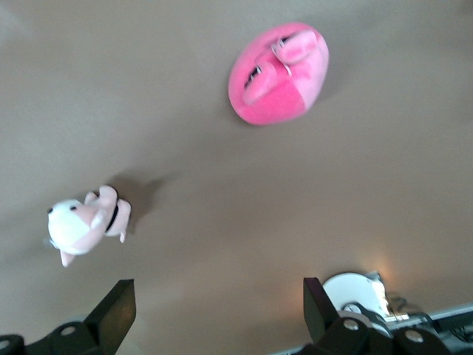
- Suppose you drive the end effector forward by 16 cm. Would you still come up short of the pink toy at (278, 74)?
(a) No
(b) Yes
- b
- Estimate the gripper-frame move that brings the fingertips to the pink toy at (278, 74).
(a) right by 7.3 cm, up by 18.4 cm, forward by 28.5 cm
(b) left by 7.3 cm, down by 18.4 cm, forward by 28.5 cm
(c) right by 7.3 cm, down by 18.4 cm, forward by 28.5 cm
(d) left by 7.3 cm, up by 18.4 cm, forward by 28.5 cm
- a
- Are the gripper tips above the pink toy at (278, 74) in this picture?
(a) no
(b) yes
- a
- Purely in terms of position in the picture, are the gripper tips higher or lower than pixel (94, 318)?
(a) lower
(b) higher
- b
